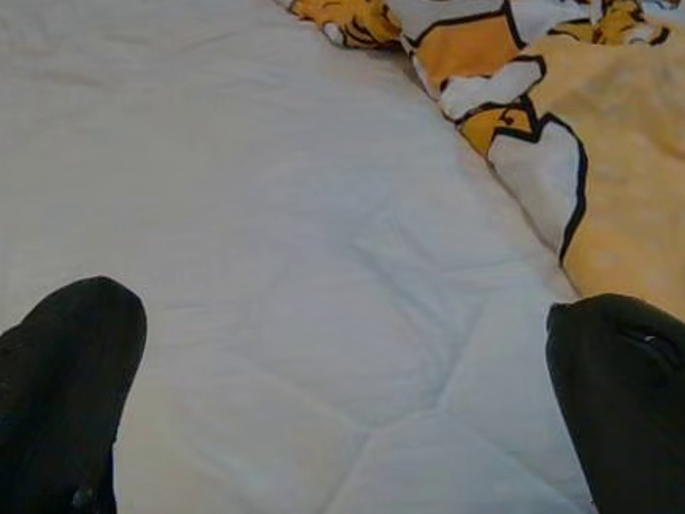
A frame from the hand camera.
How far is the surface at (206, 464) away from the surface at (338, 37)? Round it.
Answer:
52 centimetres.
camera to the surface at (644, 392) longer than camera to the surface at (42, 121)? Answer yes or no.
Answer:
No.
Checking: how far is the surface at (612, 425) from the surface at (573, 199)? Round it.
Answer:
34 centimetres.
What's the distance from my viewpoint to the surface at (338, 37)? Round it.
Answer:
70 centimetres.
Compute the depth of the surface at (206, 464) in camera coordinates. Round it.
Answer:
30 centimetres.
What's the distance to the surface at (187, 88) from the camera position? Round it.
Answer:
64 centimetres.
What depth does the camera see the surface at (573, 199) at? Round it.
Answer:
40 centimetres.
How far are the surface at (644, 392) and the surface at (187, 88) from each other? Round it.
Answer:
62 centimetres.
